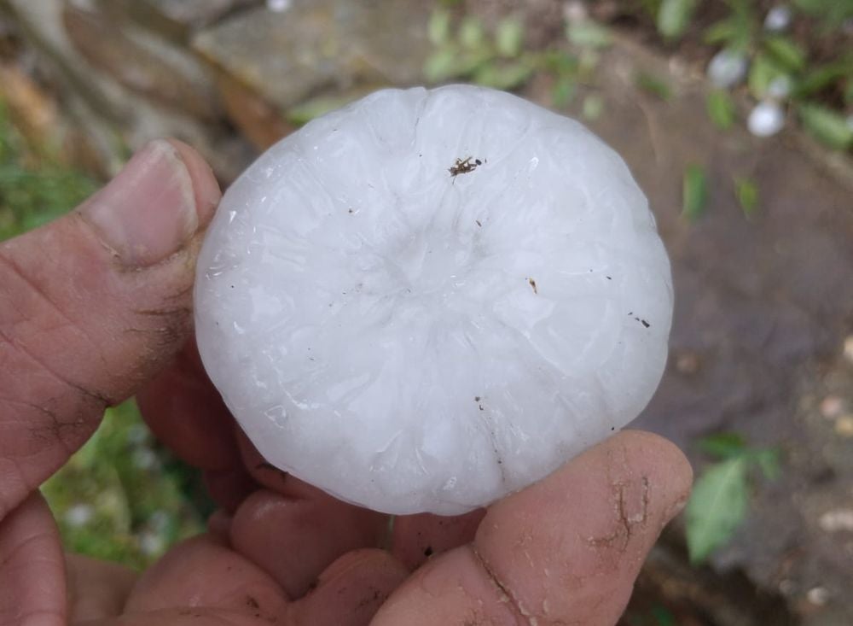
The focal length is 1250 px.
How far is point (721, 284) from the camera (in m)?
0.436
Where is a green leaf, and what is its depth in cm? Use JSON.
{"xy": [716, 507], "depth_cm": 39.2}
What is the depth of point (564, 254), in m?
0.287
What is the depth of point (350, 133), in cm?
29.8
